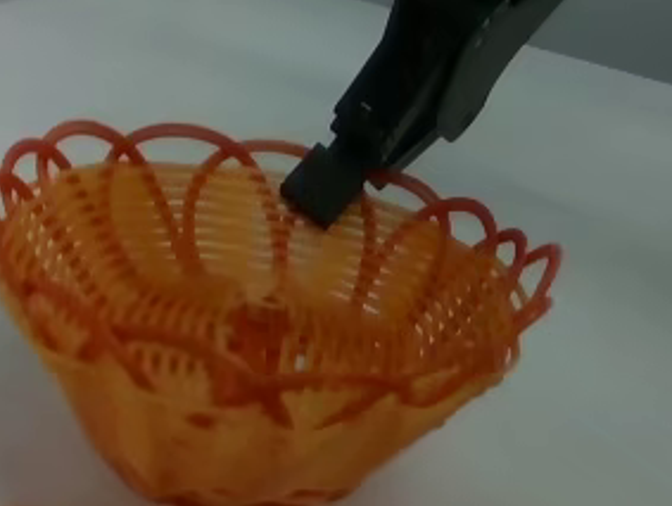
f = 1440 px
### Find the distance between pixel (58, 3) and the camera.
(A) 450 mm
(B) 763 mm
B

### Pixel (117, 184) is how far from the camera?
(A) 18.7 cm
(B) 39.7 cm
B

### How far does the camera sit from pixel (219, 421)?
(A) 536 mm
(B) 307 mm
B

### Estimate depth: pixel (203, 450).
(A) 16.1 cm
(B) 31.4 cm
B

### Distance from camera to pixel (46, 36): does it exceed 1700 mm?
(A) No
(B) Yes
A

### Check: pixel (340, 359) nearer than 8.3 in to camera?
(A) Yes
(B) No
B

